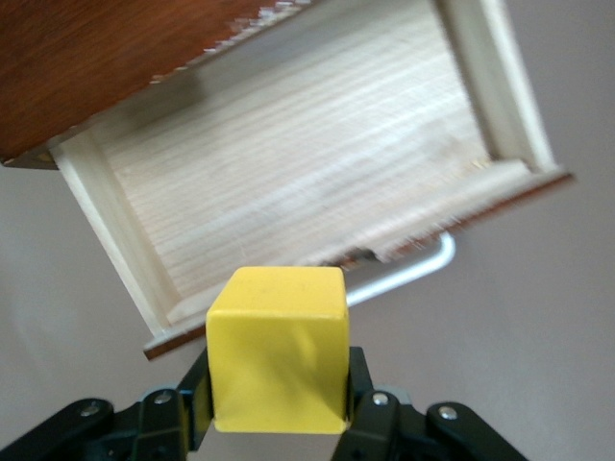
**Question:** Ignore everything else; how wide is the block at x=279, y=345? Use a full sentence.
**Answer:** Width-wise, the block at x=279, y=345 comes in at 5.1cm.

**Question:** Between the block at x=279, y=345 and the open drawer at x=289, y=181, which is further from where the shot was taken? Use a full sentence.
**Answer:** Measured from the camera, the farther of the open drawer at x=289, y=181 and the block at x=279, y=345 is the open drawer.

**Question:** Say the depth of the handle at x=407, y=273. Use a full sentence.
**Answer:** From the viewpoint of this photo, the handle at x=407, y=273 is 29.1cm away.

